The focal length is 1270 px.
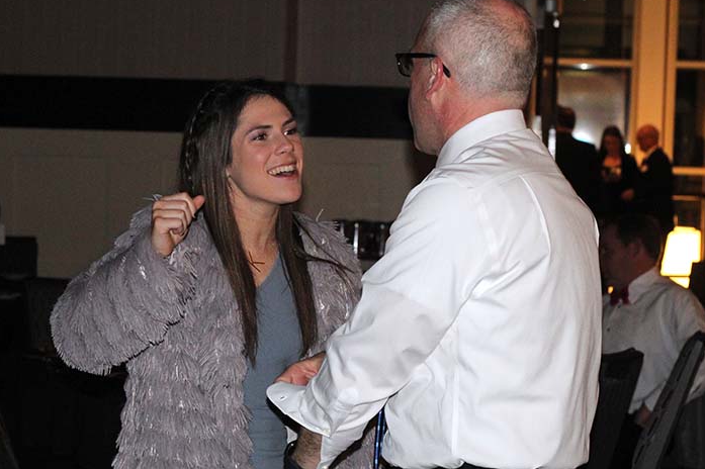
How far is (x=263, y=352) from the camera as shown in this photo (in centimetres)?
247

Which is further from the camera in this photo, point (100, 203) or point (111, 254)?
point (100, 203)

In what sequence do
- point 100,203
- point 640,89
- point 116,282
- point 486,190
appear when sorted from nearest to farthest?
point 486,190 → point 116,282 → point 100,203 → point 640,89

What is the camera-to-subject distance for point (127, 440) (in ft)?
7.86

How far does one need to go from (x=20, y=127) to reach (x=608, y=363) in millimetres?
6925

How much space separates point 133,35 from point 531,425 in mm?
7955

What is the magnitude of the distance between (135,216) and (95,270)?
0.16 m

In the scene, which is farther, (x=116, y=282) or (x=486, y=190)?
(x=116, y=282)

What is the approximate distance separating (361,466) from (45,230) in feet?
24.7

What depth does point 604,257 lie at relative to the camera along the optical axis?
5.19m

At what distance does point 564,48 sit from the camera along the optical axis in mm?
13981

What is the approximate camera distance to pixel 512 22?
6.73ft

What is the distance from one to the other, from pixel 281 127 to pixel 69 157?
7431 millimetres

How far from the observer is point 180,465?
235 cm

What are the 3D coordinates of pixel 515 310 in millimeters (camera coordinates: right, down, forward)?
(250, 117, 1947)

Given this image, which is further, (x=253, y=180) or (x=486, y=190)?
(x=253, y=180)

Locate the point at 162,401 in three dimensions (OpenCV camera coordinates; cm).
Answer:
(-35, 31, 236)

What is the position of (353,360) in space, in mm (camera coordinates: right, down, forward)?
(2, 193, 1951)

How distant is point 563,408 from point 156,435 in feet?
2.61

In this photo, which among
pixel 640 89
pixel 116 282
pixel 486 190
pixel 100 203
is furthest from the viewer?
pixel 640 89

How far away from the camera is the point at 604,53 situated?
14009 mm

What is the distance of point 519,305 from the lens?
76.8 inches

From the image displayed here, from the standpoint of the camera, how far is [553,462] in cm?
200
